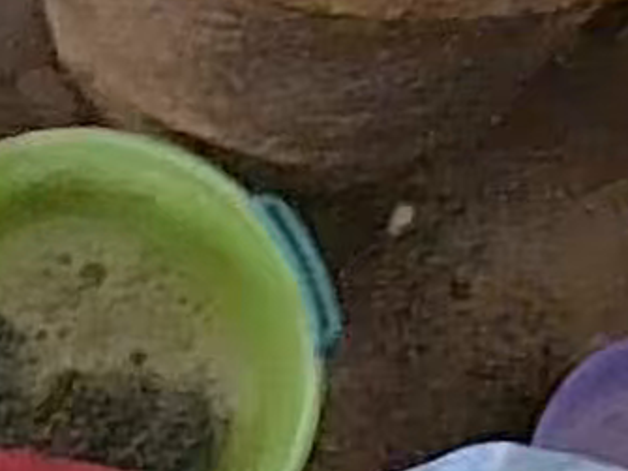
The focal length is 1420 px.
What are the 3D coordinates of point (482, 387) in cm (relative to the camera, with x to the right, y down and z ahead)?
(8.5, 7.7, 74.8)

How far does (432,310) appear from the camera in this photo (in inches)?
29.34

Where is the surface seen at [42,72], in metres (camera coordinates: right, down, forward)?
(-0.142, -0.086, 0.733)

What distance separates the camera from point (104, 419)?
673mm

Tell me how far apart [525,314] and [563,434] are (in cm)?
8.9

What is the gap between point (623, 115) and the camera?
0.778 meters

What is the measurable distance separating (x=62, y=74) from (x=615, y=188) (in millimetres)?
301

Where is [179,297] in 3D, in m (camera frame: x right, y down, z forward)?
(-0.067, 0.031, 0.702)

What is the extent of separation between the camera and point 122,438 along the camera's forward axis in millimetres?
671

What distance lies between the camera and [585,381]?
0.682 meters

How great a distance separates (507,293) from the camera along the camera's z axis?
0.752 metres

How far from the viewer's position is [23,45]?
2.417ft

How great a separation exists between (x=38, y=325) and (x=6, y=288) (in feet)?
0.086

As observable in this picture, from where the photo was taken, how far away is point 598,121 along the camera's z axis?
77.4cm

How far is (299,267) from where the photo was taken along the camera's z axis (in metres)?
0.636

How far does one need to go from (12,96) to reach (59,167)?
0.093 meters
